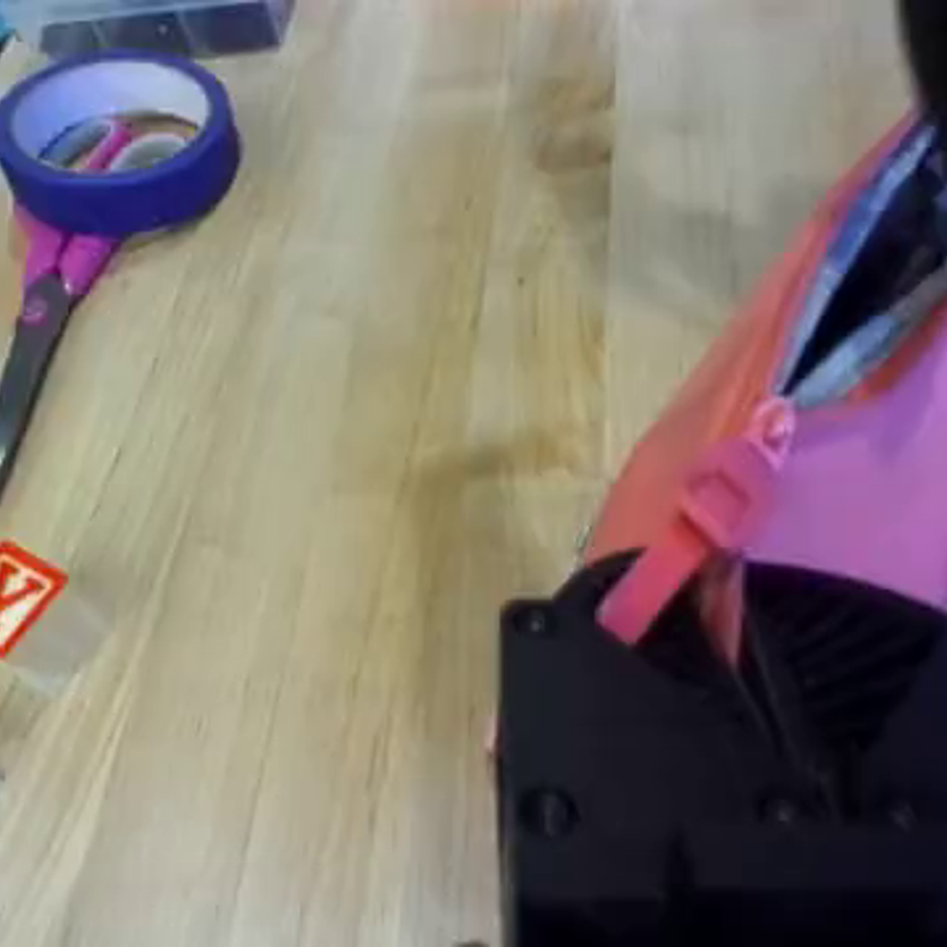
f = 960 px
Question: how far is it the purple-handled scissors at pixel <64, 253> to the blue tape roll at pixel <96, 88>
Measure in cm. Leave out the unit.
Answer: 9

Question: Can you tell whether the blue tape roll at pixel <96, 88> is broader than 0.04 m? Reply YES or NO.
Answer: YES

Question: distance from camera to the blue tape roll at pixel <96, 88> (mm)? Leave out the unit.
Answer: 424

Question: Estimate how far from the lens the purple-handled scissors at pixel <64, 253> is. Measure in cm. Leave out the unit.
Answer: 39

